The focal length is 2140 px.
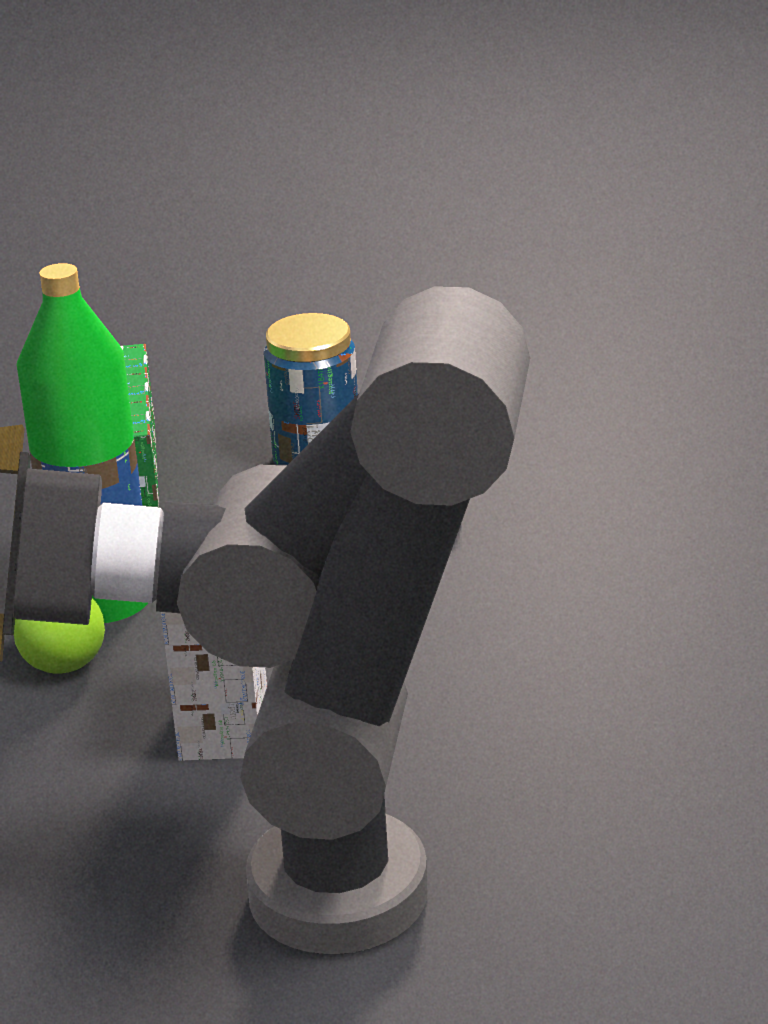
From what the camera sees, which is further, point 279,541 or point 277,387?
point 277,387

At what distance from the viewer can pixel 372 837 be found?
145.8 centimetres

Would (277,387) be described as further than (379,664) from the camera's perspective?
Yes

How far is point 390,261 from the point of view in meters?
2.472

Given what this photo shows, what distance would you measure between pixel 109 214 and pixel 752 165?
0.804 m

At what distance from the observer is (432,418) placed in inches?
49.14

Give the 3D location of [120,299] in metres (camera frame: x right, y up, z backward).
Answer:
(-0.298, 0.240, -2.417)

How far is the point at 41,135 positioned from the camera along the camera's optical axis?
289.1 centimetres

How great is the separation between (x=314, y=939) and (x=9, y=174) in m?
1.567

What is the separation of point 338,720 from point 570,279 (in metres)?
1.122

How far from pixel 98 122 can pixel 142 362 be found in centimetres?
94.3

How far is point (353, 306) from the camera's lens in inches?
93.32

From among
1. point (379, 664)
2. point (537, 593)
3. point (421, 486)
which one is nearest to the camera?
point (421, 486)

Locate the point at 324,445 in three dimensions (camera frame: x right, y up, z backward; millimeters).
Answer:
(-37, 41, -1329)

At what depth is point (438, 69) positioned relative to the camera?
3.047 m

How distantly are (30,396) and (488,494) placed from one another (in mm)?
470

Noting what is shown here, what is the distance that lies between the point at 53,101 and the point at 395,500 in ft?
6.110

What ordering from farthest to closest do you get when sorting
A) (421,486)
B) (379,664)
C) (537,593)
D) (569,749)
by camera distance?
(537,593)
(569,749)
(379,664)
(421,486)

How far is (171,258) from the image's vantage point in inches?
98.81

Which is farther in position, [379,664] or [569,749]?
[569,749]

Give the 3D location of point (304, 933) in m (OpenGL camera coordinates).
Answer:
(-0.054, -0.287, -1.454)

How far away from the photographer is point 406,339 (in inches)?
49.85

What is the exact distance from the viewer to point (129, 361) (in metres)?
2.083
